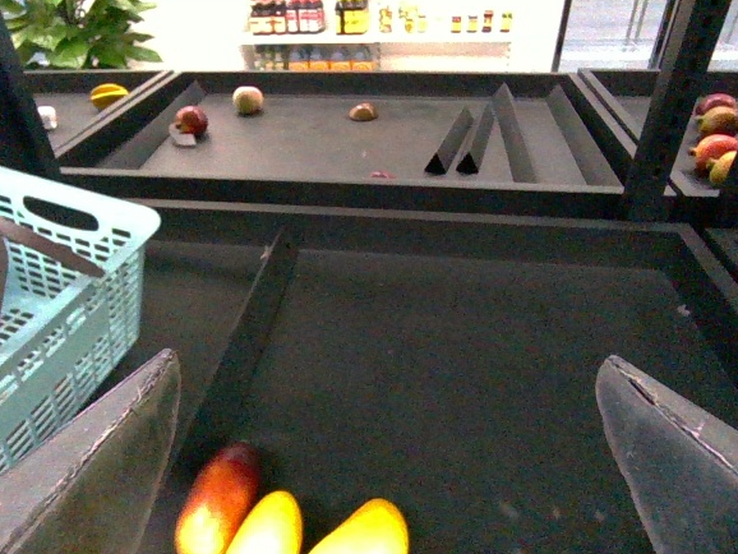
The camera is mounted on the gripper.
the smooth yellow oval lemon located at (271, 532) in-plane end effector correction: Left: 7 cm and down: 34 cm
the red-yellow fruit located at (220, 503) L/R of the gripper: Left
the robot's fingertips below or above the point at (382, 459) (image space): Above
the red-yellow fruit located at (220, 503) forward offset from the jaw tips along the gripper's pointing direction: 20 cm
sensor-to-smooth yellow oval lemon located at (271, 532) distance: 42 cm
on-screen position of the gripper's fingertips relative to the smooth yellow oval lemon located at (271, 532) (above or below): Above
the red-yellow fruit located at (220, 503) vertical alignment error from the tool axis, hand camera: Down: 34 cm
